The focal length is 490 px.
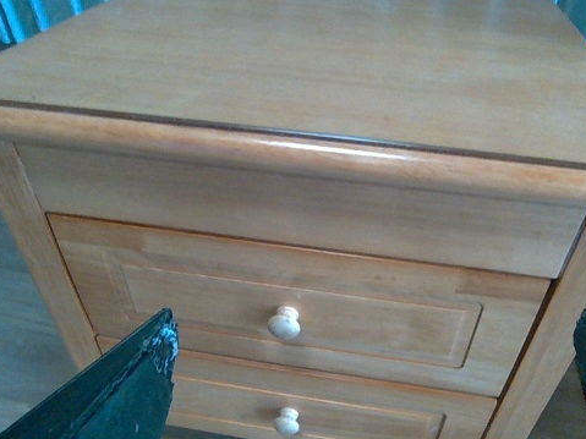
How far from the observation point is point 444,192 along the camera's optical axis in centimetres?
28.3

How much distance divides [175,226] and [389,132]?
169 mm

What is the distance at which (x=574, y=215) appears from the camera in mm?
281

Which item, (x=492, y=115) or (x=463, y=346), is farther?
(x=463, y=346)

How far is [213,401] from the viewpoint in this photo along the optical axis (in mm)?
513

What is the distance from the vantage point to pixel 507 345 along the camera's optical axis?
0.369 metres

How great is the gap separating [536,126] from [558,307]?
13.1cm

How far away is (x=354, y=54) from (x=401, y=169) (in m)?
0.164

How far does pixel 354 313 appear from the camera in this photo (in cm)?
37.9

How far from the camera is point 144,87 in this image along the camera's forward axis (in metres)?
0.338

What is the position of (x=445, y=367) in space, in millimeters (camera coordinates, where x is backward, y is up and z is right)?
(-402, -124, 129)

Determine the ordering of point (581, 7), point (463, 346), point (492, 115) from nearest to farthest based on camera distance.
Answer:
1. point (492, 115)
2. point (463, 346)
3. point (581, 7)

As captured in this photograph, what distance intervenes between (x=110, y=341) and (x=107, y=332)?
1.5 cm

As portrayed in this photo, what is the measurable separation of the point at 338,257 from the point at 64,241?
220 mm

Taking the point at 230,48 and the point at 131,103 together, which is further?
the point at 230,48

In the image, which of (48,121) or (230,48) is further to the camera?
(230,48)

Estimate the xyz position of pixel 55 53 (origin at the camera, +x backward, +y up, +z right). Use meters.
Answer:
(-0.393, 0.131, -0.186)

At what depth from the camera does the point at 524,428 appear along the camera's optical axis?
0.437 m

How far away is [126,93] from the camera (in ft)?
1.082

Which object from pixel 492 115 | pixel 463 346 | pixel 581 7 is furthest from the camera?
pixel 581 7

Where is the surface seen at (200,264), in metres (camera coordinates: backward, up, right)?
(-0.381, -0.035, -0.071)

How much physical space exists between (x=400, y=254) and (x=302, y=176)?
0.089 meters

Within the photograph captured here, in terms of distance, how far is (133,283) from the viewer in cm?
41.2
